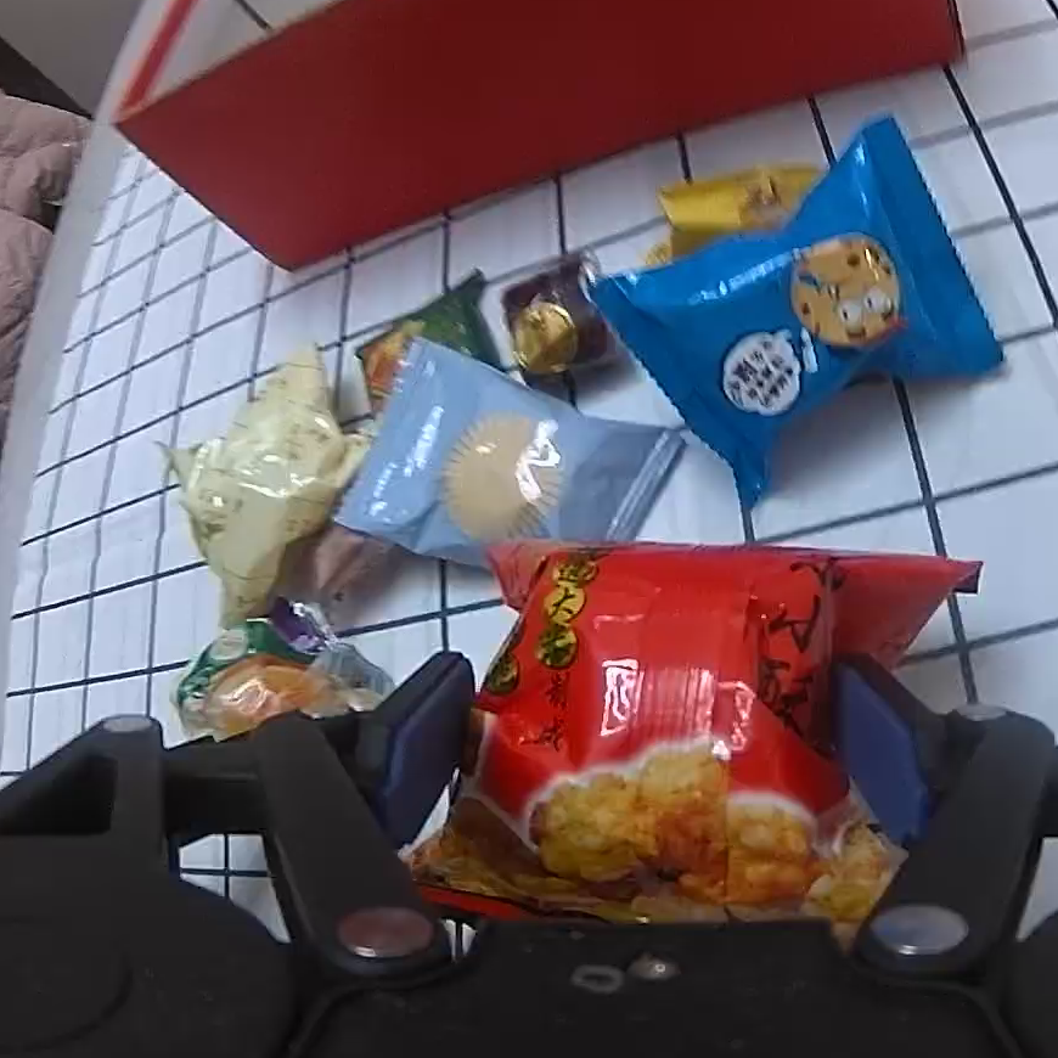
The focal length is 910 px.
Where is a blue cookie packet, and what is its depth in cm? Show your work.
Pixel: (752, 326)
Opposite edges: (669, 397), (948, 236)
Apparent size = √((948 - 669)² + (397 - 236)²) = 322 px
Real size ≈ 8.0 cm
Depth = focal length · real size / apparent size = 910 · 8.0 / 322 = 22.6 cm
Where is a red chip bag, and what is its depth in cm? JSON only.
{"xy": [651, 765], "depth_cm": 11.7}
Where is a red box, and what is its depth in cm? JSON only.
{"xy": [407, 29], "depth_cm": 24.2}
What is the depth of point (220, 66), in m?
0.244
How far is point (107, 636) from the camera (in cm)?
31.7
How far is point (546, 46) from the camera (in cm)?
25.5
